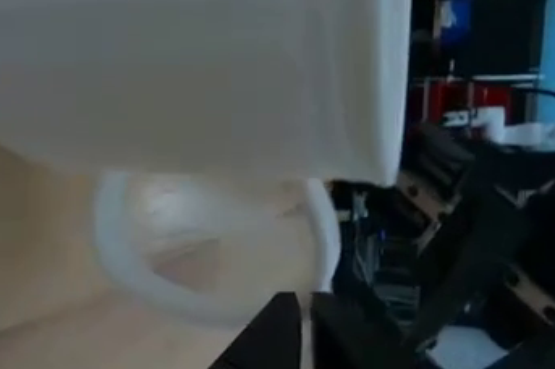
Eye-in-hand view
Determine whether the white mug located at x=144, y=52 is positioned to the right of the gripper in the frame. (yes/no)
No.

